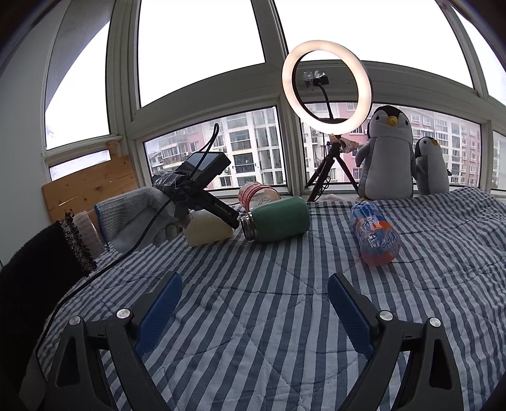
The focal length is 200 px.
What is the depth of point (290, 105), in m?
0.53
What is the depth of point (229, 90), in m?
0.54
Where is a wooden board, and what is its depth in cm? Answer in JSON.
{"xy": [101, 183], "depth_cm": 60.4}
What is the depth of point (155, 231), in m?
0.28
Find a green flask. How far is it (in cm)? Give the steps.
Position in the image: (278, 220)
Edges: (242, 230), (308, 211)
Size in pixels = √((308 - 242)² + (230 - 211)²) = 69 px
Physical size ≈ 12.9 cm
Distance from the camera = focal length · physical size / size in pixels = 200 · 12.9 / 69 = 37.4 cm
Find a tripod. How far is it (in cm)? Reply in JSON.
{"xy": [322, 171], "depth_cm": 50.4}
